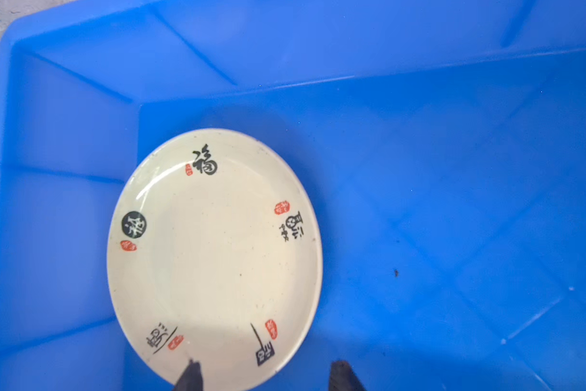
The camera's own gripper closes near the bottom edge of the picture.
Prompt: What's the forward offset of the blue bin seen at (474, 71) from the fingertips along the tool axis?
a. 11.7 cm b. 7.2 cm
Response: a

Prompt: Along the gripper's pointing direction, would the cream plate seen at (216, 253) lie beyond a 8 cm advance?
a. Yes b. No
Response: a

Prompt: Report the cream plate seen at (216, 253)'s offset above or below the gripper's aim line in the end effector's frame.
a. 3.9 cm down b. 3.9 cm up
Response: a

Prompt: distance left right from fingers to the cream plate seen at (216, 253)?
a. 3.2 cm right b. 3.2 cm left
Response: b

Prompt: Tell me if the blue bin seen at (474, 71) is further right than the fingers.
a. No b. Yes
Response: b

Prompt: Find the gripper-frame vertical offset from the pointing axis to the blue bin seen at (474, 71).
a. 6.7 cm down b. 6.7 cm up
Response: b

